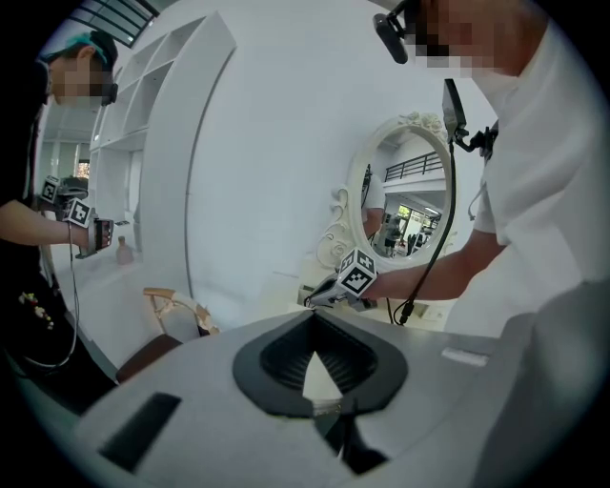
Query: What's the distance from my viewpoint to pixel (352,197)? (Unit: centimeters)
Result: approx. 48.5 cm
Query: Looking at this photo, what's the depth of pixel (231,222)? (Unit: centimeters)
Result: approx. 60.6 cm
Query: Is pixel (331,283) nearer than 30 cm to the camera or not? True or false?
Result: false
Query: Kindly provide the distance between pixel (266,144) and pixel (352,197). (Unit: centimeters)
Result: approx. 40.7 cm
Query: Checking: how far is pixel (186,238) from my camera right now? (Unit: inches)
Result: approx. 25.2 in
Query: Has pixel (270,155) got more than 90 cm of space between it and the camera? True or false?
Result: false
